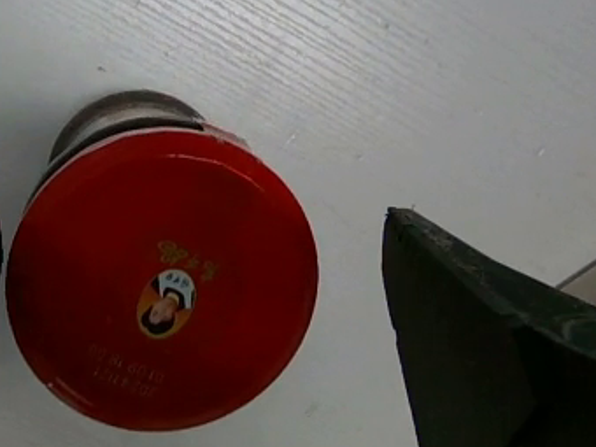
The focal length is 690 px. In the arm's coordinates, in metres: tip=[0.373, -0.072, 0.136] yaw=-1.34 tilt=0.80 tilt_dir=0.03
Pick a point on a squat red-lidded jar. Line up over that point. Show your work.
Squat red-lidded jar: at (165, 272)
Going straight down, the gripper lands at: (188, 220)
Gap right in the image ≈ -0.006 m
Gap up in the image ≈ -0.009 m
Image right, in the arm's axes = (cos(yaw), sin(yaw)) = (cos(-1.34), sin(-1.34)) = (0.229, -0.973)
Image up, in the arm's axes = (-sin(yaw), cos(yaw)) = (0.973, 0.229)
Move = gap right · image right + gap up · image up = -0.006 · (0.229, -0.973) + (-0.009) · (0.973, 0.229) = (-0.010, 0.004) m
Goal = tip + move = (0.373, -0.072) + (-0.010, 0.004) = (0.363, -0.068) m
Length of the move = √((-0.010)² + 0.004²) = 0.011 m
Lined up to begin with (within 0.02 m)? 0.011 < 0.02, so yes
